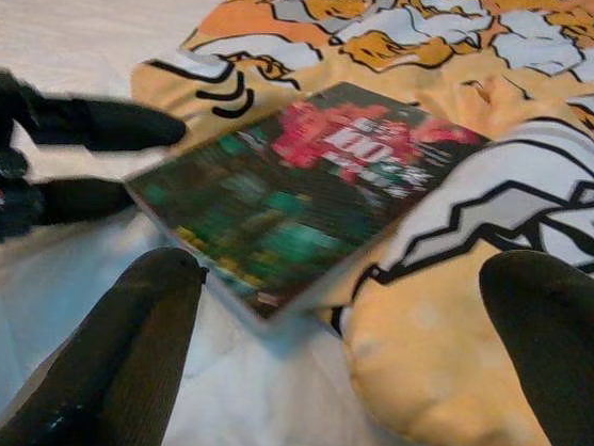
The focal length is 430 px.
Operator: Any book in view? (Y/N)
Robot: Y
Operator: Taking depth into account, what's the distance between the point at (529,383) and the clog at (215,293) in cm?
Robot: I'd need a view that shows the clog, and this one doesn't.
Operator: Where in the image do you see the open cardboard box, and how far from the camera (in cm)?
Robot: I don't see an open cardboard box.
